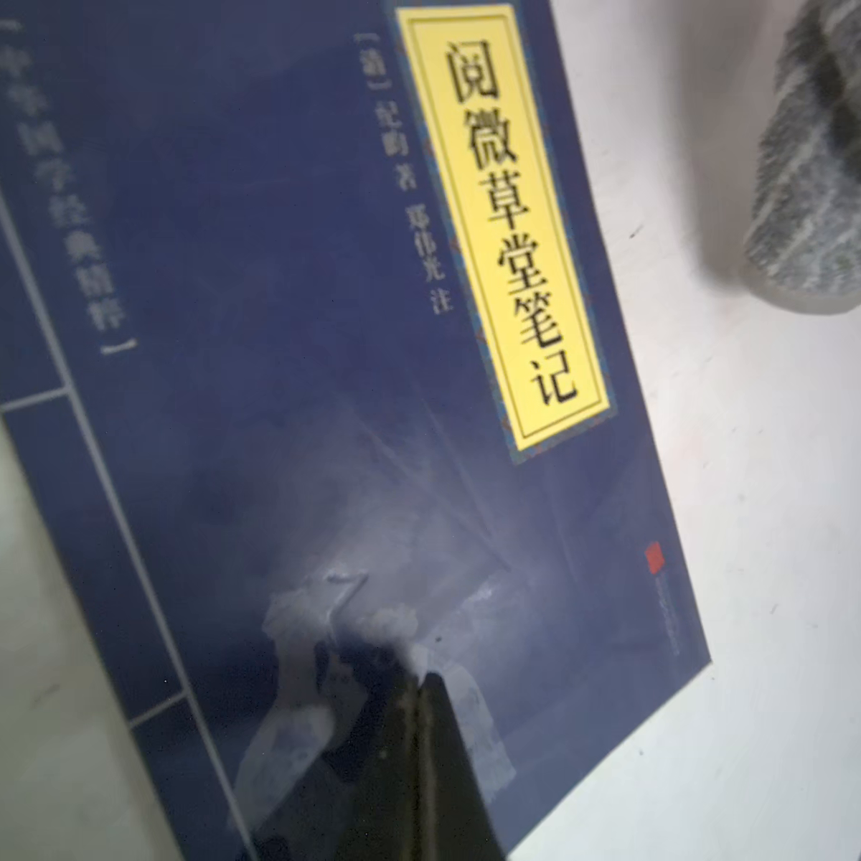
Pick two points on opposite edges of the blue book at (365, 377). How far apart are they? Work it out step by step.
Physical size: about 13.9 cm
Edges: (21, 461), (620, 315)
Size in the image = sqrt((620 - 21)^2 + (461 - 315)^2) = 617 px
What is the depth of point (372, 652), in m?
0.103
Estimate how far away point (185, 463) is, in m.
0.085
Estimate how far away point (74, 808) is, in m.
0.082
